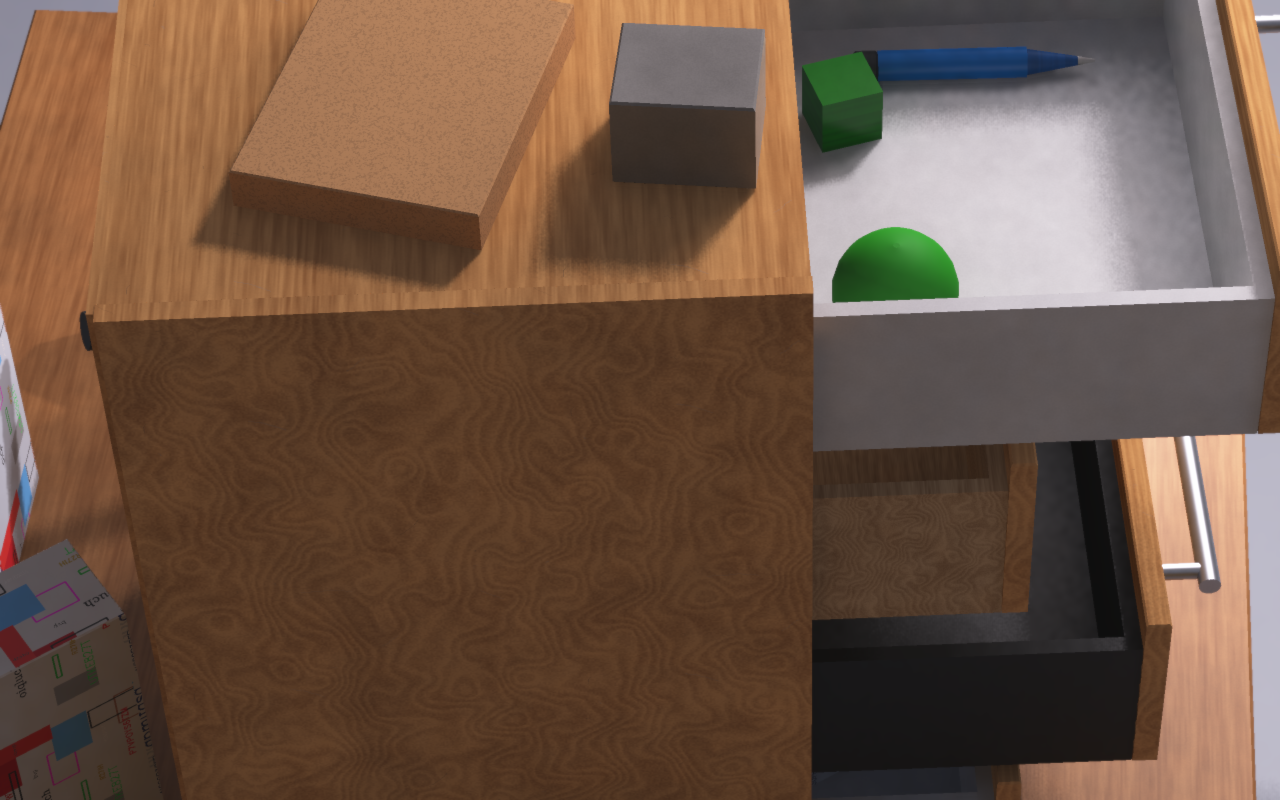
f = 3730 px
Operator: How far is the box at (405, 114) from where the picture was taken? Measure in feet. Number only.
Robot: 5.2
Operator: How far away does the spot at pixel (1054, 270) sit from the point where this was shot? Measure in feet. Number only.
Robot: 5.6
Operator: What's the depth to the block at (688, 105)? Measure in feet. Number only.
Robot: 5.1
